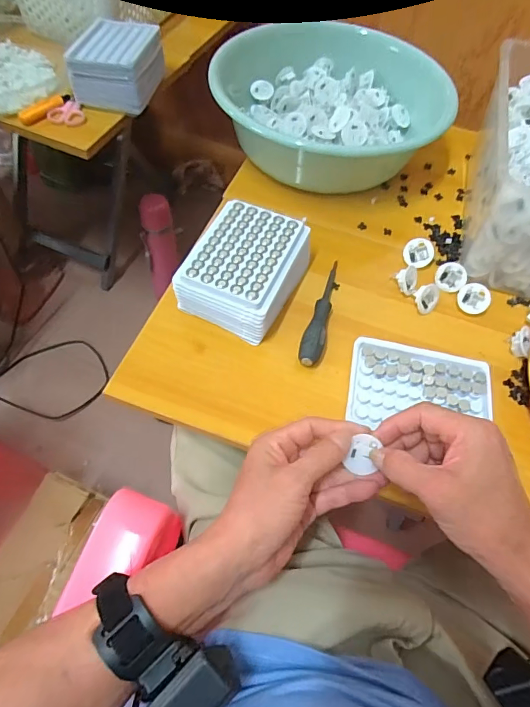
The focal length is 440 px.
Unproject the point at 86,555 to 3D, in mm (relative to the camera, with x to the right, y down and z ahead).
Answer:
(-134, 151, 331)

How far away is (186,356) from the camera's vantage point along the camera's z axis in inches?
16.97

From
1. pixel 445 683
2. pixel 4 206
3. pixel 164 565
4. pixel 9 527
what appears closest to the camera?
pixel 164 565

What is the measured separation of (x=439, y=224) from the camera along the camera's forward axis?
53.9 cm

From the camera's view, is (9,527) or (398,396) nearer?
(398,396)

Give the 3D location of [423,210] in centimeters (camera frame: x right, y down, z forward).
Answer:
(19.8, -17.8, 54.9)

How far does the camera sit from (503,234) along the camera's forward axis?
1.397 ft

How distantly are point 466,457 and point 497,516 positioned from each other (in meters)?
0.039

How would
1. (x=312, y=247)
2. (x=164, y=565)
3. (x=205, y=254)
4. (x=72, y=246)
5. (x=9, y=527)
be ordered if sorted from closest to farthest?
1. (x=164, y=565)
2. (x=205, y=254)
3. (x=312, y=247)
4. (x=9, y=527)
5. (x=72, y=246)

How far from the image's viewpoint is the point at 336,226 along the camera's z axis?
52.5 centimetres

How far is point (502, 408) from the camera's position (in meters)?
0.435

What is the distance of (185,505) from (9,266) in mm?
635

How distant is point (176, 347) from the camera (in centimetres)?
43.4

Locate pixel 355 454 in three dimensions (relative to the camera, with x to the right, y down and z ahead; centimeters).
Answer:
(7.1, 7.9, 34.5)

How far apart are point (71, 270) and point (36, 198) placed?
22.8 centimetres

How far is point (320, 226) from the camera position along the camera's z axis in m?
0.523

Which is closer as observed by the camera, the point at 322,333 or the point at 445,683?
the point at 445,683

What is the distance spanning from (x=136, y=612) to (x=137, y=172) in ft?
2.858

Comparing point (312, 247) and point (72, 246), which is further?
point (72, 246)

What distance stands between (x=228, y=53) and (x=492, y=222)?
1.156ft

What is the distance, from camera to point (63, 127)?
0.575m

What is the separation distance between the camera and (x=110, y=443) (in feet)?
2.901

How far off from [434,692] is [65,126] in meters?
0.712
